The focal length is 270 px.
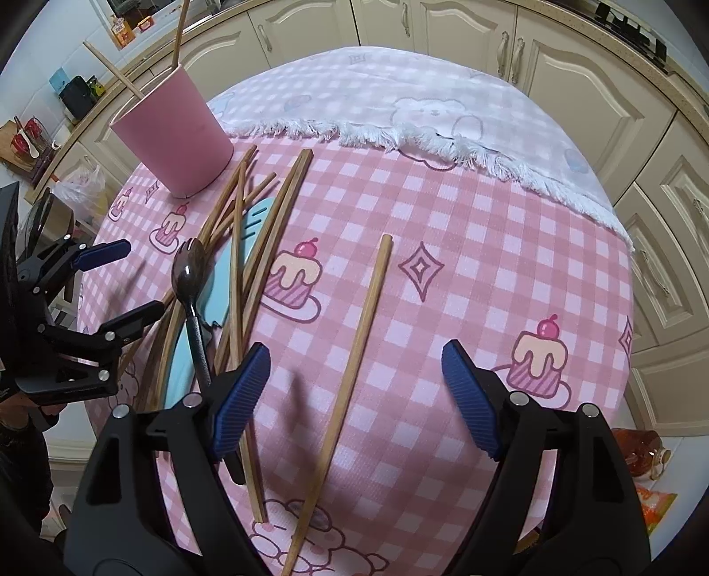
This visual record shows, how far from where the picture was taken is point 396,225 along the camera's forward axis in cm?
16.6

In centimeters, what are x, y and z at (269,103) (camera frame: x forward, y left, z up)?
(25.5, 9.9, 19.0)

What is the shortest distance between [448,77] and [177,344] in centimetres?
34.4

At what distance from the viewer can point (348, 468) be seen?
115 mm

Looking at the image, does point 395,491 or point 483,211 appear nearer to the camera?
point 395,491

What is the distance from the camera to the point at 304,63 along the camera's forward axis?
11.41 inches

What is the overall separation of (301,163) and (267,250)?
76 millimetres

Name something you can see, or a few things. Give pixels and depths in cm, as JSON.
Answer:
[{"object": "lone chopstick", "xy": [355, 363], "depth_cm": 13.7}]

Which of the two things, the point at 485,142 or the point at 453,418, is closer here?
the point at 453,418

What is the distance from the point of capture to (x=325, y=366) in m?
0.140

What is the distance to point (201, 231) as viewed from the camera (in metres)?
0.181

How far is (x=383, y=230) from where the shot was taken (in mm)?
166

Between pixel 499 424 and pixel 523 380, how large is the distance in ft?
0.231

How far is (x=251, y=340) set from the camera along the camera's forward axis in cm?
15.3

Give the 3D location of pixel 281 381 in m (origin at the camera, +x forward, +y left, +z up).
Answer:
(0.140, 0.042, -0.060)

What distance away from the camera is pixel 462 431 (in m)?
0.113

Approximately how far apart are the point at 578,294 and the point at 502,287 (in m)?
0.055

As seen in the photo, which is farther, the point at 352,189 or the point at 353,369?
the point at 352,189
